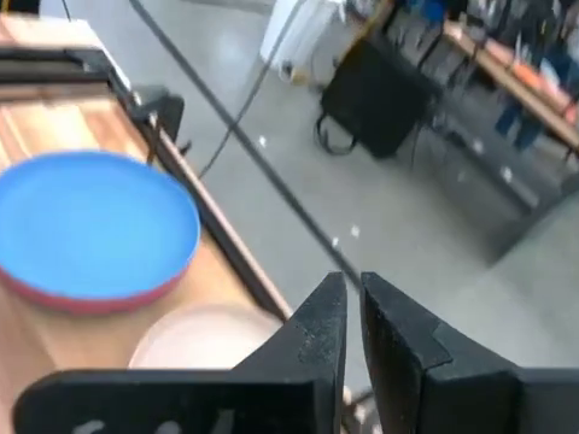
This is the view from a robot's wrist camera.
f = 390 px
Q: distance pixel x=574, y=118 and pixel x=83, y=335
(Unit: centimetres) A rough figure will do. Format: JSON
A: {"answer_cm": 274}
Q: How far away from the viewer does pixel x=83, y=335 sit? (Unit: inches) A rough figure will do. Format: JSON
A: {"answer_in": 16}
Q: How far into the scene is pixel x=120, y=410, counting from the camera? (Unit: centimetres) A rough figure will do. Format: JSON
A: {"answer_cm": 4}
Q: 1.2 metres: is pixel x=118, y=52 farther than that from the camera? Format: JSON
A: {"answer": true}
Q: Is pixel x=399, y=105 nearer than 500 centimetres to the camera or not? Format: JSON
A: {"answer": true}
